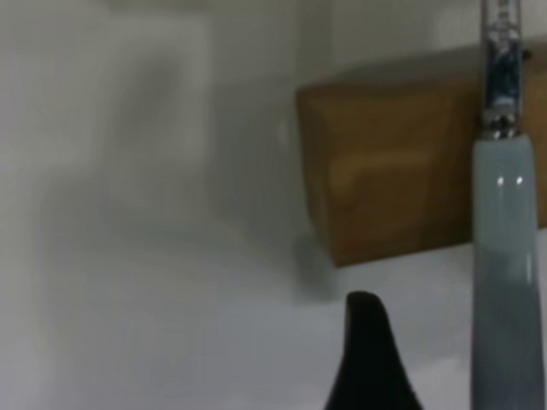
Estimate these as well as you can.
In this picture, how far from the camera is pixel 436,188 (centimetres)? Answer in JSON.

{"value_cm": 11.5}

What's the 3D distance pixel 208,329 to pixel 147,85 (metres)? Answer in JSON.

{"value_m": 0.070}

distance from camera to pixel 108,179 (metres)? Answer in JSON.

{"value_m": 0.134}

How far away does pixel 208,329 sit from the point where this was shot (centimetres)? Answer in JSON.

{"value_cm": 15.2}

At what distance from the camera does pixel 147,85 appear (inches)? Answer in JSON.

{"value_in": 5.0}

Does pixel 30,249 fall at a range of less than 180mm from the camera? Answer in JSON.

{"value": true}

